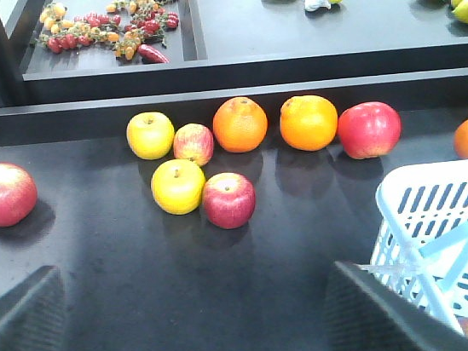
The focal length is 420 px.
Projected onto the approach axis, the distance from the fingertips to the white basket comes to 23.1 centimeters.
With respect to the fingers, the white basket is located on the right.
